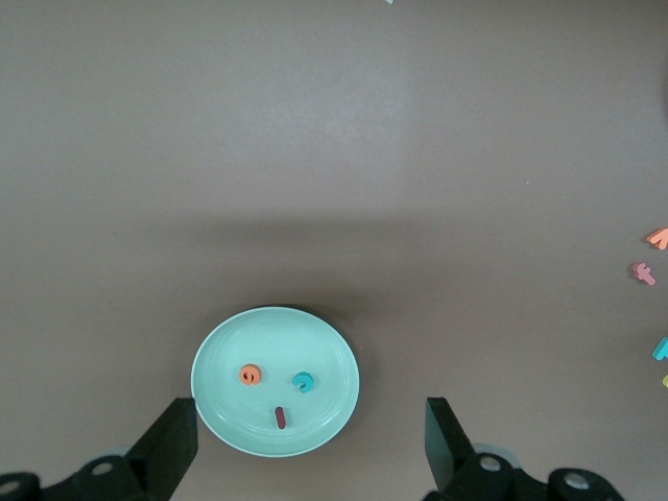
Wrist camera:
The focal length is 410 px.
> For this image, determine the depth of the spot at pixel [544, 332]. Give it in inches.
about 19.8 in
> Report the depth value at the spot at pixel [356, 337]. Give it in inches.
about 19.5 in
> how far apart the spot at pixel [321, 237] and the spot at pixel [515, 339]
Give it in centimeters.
about 27.4 cm
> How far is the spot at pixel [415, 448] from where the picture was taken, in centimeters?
about 53.3 cm
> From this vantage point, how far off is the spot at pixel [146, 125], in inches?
about 17.0 in
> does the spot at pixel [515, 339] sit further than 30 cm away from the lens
yes
